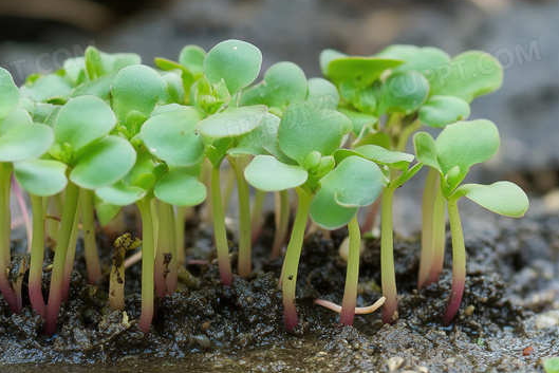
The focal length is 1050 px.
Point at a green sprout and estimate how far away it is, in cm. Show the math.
Position in the image: (451, 187)
Endpoints: (451, 320), (464, 122)
Span in the image = sqrt((464 - 451)^2 + (320 - 122)^2) = 198 px
Actual span ≈ 4.1 cm
Distance from the camera = focal length * actual span / span in the image = 1050 * 4.1 / 198 = 21.7 cm
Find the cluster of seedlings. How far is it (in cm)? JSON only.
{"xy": [164, 162], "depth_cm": 20.2}
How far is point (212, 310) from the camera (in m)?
0.225
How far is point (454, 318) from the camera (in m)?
0.232
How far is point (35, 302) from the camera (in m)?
0.220
